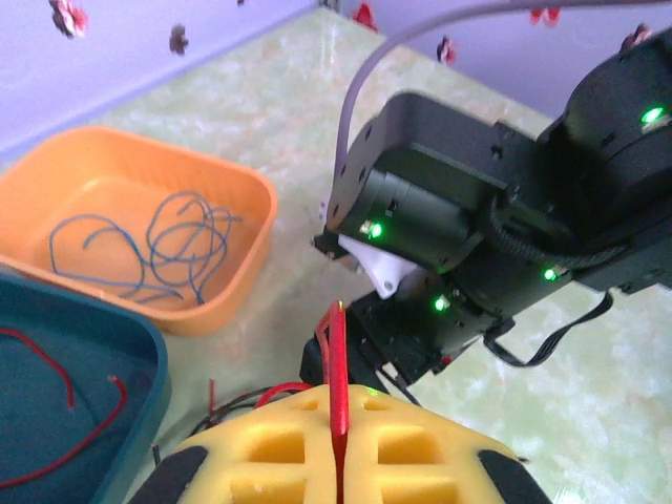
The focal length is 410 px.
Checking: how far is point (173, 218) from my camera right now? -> 0.428 metres
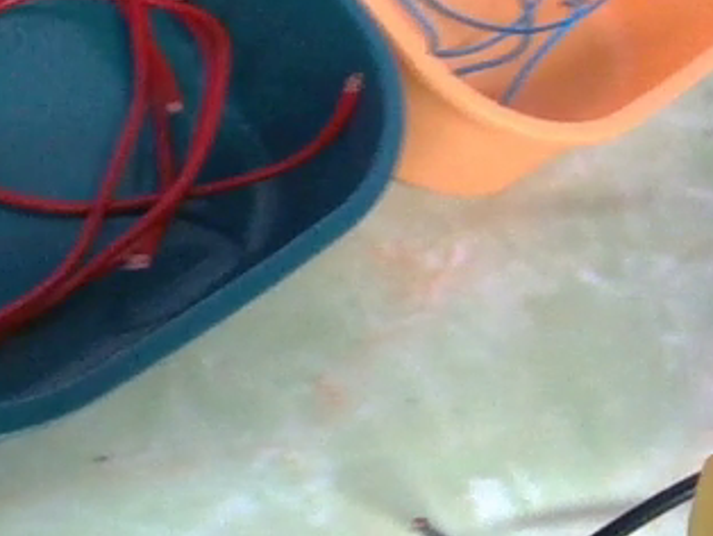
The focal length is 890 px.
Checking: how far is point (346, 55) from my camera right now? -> 0.237 metres
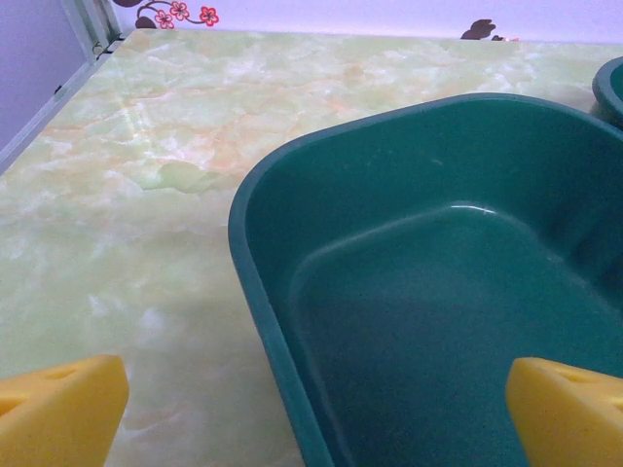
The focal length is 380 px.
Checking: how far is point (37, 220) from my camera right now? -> 0.214 metres
